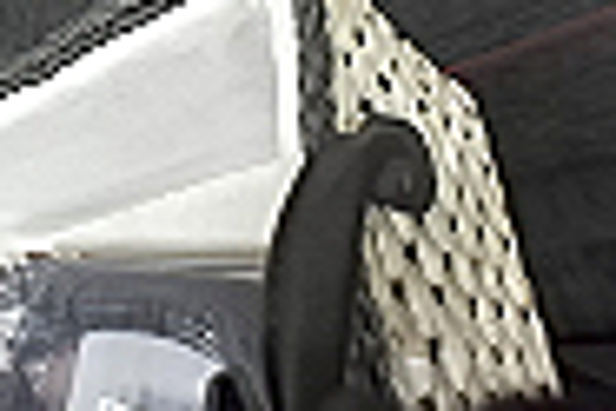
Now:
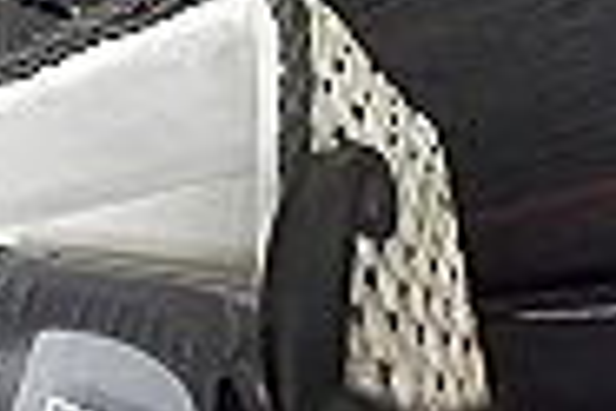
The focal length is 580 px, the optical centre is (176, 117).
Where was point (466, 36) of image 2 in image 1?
out of view
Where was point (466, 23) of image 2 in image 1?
out of view
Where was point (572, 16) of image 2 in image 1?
out of view
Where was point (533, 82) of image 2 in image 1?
out of view
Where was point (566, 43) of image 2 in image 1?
out of view
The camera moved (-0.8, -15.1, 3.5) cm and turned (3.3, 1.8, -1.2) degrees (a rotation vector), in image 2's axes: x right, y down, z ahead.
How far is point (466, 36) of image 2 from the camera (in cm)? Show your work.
Match in image 1: out of view, so can't triangulate
Depth by eye ≈ 78.6 cm
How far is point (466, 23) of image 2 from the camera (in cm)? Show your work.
Match in image 1: out of view, so can't triangulate
Depth by eye ≈ 79.0 cm
